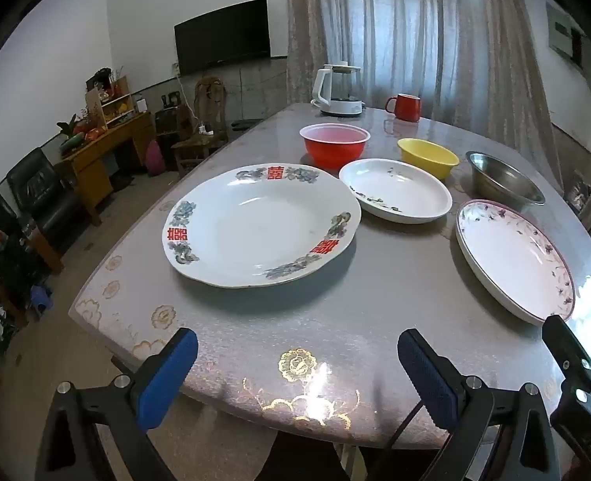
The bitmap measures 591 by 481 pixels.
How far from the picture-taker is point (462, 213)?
244mm

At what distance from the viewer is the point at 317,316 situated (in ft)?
0.601

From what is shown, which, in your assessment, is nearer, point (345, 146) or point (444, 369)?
point (444, 369)

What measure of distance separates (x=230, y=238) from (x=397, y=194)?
0.732ft

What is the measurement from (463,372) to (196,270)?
8.97 inches

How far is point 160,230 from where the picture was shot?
27.8 centimetres

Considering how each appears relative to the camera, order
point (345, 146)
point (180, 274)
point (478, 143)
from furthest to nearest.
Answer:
point (478, 143) → point (345, 146) → point (180, 274)

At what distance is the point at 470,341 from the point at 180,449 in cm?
102.1

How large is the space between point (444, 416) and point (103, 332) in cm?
26.9

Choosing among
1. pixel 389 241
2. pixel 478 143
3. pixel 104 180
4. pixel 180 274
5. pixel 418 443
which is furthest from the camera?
pixel 104 180

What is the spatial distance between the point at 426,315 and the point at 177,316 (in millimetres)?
215

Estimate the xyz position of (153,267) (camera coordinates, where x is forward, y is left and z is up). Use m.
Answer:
(0.230, 0.155, -0.027)

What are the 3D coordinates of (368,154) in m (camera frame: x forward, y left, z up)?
(0.424, -0.138, 0.165)

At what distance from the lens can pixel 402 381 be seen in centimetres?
13.7

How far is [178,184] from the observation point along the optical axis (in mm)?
372

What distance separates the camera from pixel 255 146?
1.544 ft

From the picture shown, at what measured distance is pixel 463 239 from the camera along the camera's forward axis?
8.00 inches

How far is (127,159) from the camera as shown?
2.279 metres

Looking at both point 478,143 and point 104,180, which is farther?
point 104,180

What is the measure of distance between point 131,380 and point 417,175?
384mm

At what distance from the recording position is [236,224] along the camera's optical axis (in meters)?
0.266

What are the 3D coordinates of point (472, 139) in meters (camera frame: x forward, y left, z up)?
(0.603, -0.598, 0.358)

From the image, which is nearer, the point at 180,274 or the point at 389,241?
the point at 180,274
